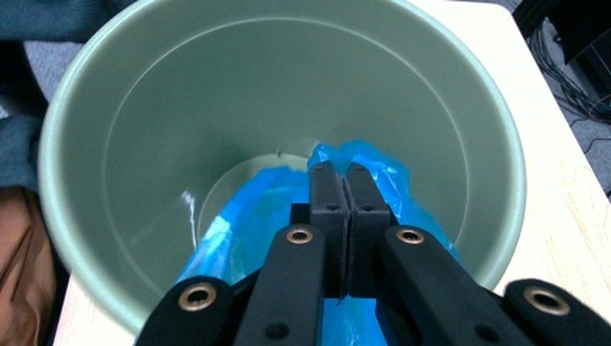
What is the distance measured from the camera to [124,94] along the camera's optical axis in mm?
170

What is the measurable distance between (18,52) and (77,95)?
374mm

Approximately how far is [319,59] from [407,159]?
0.099 meters

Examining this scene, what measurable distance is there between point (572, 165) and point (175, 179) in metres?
0.477

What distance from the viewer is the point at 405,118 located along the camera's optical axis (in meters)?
0.224

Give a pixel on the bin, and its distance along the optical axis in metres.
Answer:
(205,124), 0.255 metres

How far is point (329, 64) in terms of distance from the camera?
0.780 feet

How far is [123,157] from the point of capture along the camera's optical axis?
17.2 centimetres

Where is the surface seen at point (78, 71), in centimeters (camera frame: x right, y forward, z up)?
(-10.3, 14.1, 4.6)

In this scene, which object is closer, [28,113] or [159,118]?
[159,118]

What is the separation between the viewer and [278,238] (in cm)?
7.2

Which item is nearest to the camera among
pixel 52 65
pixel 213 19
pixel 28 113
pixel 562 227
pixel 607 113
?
pixel 213 19

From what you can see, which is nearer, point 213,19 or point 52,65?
point 213,19

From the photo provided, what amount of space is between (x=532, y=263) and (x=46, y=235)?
52.6cm

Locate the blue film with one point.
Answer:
(384,176)

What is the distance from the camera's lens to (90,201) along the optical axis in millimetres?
132

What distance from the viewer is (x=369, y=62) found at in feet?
0.731

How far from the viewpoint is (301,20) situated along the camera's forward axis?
212 mm

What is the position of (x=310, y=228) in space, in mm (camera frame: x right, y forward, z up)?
(1, 76, -13)
